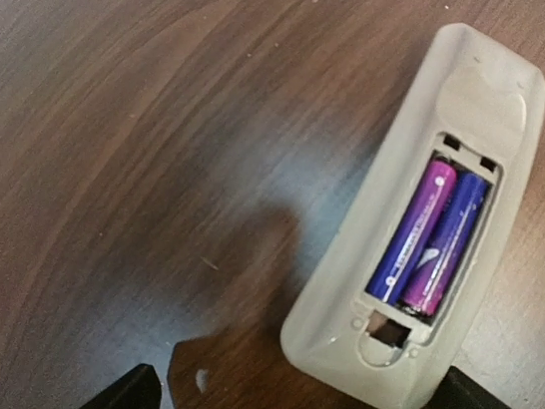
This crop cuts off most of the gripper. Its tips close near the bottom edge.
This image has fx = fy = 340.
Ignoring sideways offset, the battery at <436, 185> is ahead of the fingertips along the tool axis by 0.019 m.
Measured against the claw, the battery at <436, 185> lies right.
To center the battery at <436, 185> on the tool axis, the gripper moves 0.038 m right and 0.059 m up.
